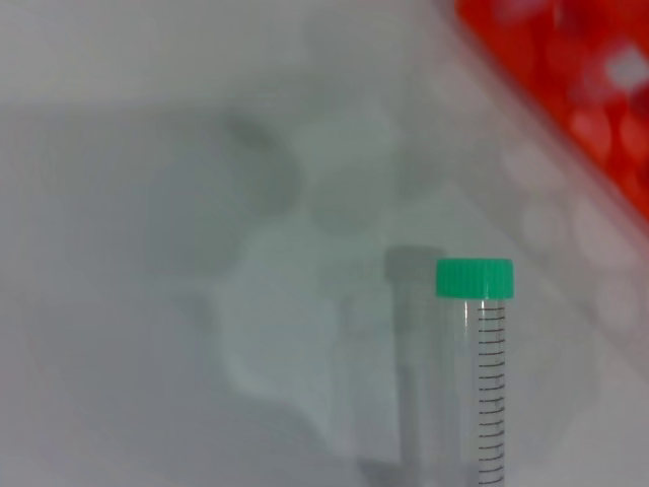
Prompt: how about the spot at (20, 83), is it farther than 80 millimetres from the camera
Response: Yes

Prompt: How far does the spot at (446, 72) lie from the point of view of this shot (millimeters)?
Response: 206

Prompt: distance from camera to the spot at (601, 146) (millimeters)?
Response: 206

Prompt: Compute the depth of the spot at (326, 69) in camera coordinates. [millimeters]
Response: 198

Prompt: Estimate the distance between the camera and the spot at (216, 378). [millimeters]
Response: 185

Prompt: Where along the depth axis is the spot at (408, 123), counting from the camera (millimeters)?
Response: 203

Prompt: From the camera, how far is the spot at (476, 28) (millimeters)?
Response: 197

